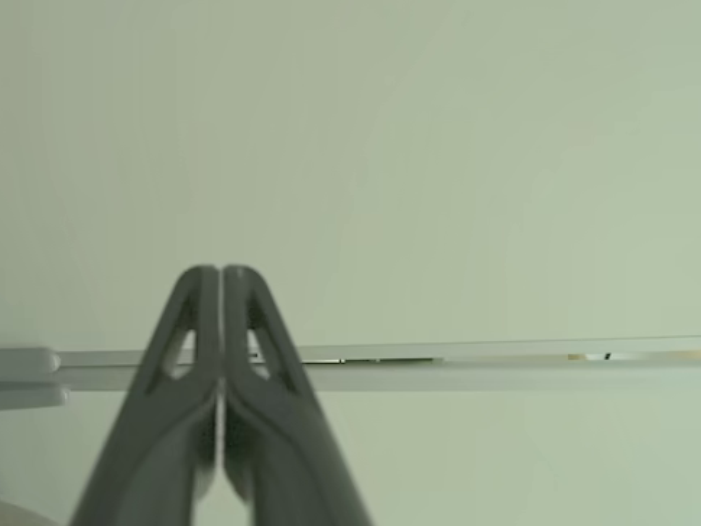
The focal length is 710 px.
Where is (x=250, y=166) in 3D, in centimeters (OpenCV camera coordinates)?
(-10.2, -10.0, 73.0)

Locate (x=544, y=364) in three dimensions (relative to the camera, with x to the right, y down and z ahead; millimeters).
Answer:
(233, 126, 949)

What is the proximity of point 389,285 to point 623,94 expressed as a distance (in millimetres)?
303

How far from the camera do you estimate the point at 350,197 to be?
768 mm

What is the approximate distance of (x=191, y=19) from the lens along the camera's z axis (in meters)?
0.630

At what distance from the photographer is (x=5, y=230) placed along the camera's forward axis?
2.406 ft

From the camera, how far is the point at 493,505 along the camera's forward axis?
1.115 meters

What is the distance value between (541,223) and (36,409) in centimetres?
66.8

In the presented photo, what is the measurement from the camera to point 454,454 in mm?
1038

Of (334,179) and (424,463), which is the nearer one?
(334,179)

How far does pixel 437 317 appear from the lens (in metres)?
0.884

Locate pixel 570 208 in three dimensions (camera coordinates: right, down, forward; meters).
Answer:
(0.225, -0.058, 0.809)

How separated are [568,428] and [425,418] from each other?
0.630 ft

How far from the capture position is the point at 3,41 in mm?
612

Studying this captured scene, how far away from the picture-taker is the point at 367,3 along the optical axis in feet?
2.128

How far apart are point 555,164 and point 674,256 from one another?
19.2 cm

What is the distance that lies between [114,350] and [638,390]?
0.665 m

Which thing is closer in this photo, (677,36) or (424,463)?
(677,36)

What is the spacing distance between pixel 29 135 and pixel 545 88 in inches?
19.90

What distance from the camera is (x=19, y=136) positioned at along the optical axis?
2.201 feet
